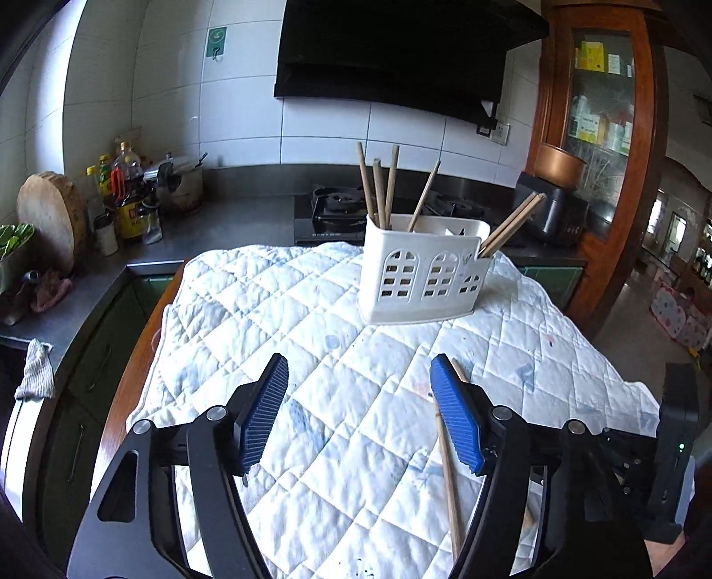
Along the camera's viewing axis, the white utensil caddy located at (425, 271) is 35.2 cm out.
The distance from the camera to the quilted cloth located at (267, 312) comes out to 38.7 cm.
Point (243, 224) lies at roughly 71.5 cm from the camera.
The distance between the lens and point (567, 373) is 31.9 cm.
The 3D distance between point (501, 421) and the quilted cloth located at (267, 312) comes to 36.4 cm.
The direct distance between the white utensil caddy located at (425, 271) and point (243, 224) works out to 57.3 cm.
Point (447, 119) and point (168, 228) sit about 112.0 cm from each other.
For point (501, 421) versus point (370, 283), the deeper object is point (370, 283).
